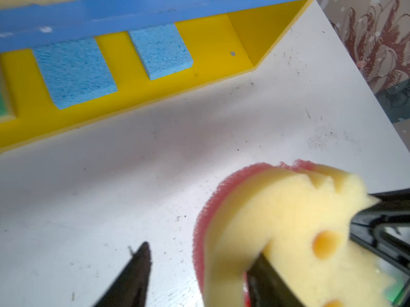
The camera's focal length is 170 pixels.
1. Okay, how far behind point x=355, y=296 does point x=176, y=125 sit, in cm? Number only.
17.4
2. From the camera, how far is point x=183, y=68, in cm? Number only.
27.5
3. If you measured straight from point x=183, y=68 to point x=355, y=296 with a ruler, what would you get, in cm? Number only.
29.0
